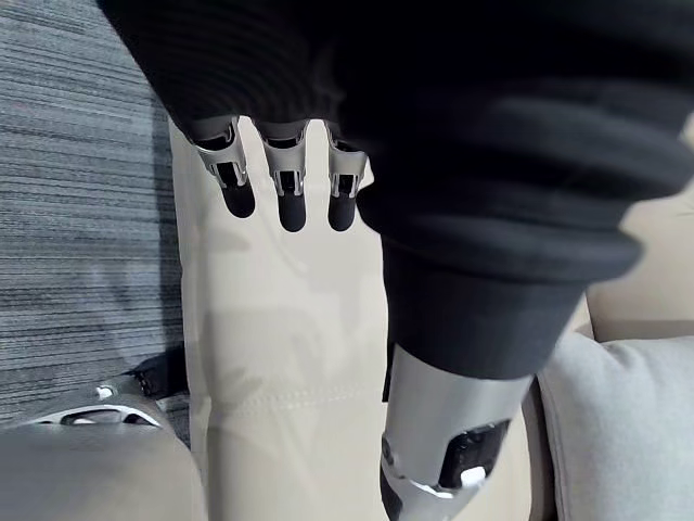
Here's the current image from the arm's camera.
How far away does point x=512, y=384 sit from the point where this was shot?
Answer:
around 6.2 cm
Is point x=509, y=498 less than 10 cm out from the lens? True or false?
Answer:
false
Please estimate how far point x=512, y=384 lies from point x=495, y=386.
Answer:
around 0.3 cm
